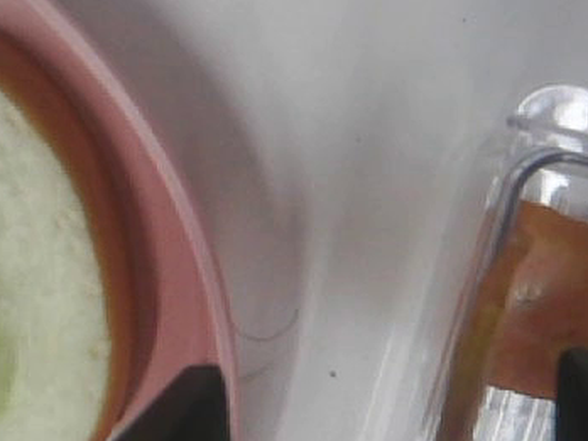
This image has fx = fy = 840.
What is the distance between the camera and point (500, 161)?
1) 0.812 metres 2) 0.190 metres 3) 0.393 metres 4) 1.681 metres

2

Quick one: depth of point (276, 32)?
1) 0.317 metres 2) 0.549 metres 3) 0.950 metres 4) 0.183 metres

4

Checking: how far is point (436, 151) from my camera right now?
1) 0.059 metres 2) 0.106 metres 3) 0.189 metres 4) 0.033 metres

3

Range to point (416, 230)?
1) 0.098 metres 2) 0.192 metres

2

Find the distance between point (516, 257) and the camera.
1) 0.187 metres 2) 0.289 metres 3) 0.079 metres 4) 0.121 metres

1

